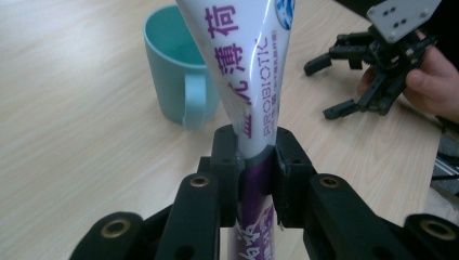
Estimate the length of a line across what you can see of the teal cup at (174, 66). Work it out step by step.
True size ~ 11.2 cm
Edge pixels: (151, 14), (201, 127)
Apparent size = sqrt((201 - 151)**2 + (127 - 14)**2) = 124 px
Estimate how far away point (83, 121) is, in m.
0.250
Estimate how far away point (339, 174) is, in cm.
28.3
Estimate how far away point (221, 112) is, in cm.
29.4
